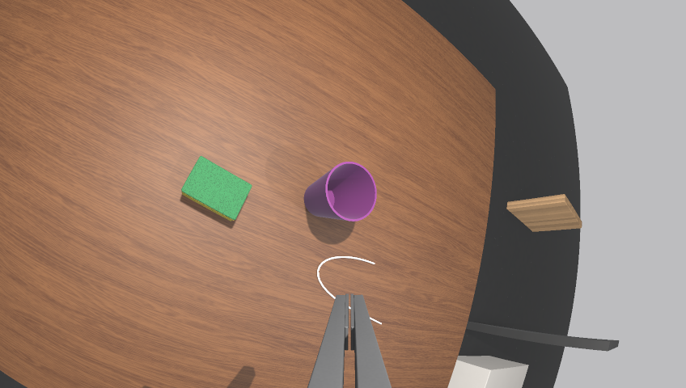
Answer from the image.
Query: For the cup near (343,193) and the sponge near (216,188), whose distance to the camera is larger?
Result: The cup.
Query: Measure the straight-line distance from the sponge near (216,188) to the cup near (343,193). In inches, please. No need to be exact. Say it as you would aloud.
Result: Eight inches.
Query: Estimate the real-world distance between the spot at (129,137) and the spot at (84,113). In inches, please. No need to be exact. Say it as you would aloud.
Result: Four inches.
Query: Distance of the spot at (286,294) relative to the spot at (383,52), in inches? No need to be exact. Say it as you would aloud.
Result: Twenty-three inches.
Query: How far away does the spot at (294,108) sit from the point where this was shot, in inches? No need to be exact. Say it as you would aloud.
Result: Twenty inches.
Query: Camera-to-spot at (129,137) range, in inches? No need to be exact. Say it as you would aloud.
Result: Fourteen inches.
